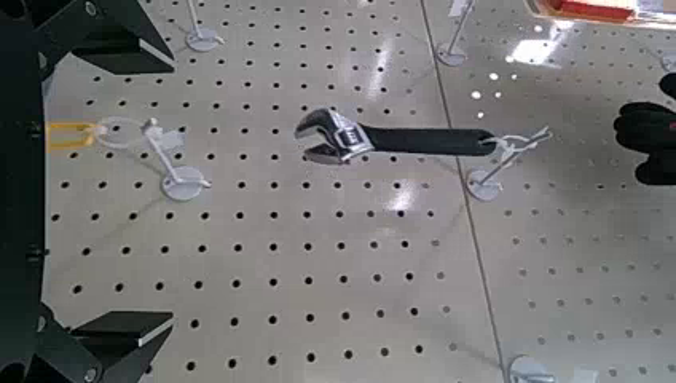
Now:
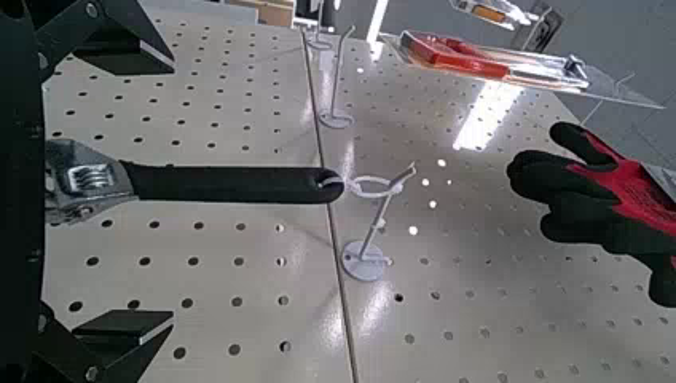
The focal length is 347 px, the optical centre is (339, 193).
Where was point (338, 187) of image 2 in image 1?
[493, 145]
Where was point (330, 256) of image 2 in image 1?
[458, 181]
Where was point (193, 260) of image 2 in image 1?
[367, 184]
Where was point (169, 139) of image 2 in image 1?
[325, 83]
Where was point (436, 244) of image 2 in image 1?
[536, 172]
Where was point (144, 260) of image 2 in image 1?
[336, 184]
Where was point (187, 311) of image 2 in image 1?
[371, 219]
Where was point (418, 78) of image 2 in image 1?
[525, 0]
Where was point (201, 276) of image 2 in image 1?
[375, 195]
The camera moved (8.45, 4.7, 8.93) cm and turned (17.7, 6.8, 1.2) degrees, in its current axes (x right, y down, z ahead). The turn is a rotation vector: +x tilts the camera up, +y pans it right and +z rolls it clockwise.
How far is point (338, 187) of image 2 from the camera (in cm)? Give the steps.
In image 1: (493, 145)
Lens distortion: small
Without the rotation = (493, 145) rotated by (-17.7, -6.8, -1.2) degrees = (446, 250)
Disparity in x = 446 − 338 = 108 px
Pixels from centre = 446 − 339 = 107 px
Depth = (focal length × move right − pixels from centre × move ahead) ÷ disparity = (347 × 8.45 − 107 × 8.93) ÷ 108 = (2932.15 − 955.51) ÷ 108 = 1976.64 ÷ 108 = 18.3 cm
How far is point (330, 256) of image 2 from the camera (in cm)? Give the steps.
In image 1: (458, 181)
Lens distortion: small
Without the rotation = (458, 181) rotated by (-17.7, -6.8, -1.2) degrees = (418, 287)
Disparity in x = 418 − 330 = 88 px
Pixels from centre = 418 − 339 = 79 px
Depth = (focal length × move right − pixels from centre × move ahead) ÷ disparity = (347 × 8.45 − 79 × 8.93) ÷ 88 = (2932.15 − 705.47) ÷ 88 = 2226.68 ÷ 88 = 25.3 cm
